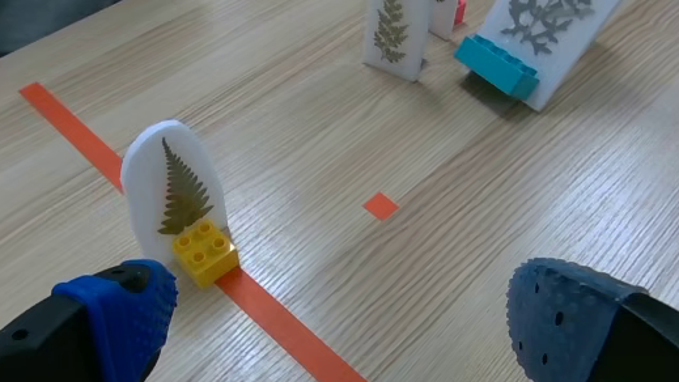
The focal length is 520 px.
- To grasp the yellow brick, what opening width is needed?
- 3.4 cm
